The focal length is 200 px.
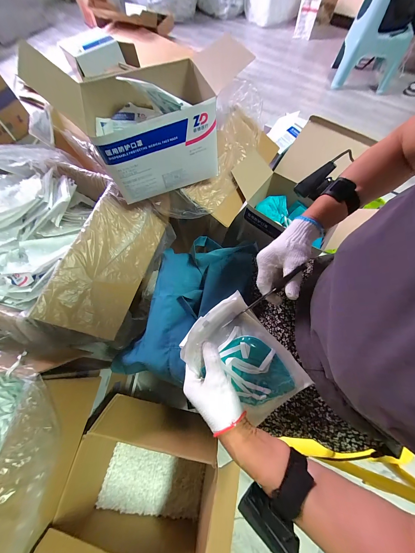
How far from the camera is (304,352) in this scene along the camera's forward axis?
341 millimetres

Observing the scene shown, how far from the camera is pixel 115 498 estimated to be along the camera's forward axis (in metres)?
0.669

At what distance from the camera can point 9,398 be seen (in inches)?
17.48

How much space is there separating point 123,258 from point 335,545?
0.609 metres

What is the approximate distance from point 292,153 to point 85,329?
2.703ft

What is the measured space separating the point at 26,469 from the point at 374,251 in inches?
25.52

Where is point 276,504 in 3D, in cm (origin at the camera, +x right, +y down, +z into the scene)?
(7.9, 26.1, 23.3)

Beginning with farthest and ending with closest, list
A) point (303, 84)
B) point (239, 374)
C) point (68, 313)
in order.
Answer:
point (303, 84), point (68, 313), point (239, 374)

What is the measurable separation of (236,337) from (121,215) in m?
0.455

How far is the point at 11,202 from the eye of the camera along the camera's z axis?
54.6 cm

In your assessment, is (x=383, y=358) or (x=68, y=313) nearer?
(x=383, y=358)

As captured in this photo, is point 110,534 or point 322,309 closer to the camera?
point 322,309

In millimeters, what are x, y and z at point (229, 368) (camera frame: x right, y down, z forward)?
(34, 143, 316)

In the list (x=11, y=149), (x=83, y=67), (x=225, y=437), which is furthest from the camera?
(x=83, y=67)

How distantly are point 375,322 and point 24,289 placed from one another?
2.270 feet

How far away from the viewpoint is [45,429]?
0.386 m

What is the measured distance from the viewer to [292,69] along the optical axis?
2.007 m

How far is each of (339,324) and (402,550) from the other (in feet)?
0.665

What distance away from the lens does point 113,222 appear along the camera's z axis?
0.553 m

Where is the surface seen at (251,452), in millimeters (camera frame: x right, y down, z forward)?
(55, 221, 257)

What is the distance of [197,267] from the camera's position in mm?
516

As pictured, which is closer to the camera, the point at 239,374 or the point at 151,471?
the point at 239,374

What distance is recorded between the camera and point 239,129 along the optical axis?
679 mm
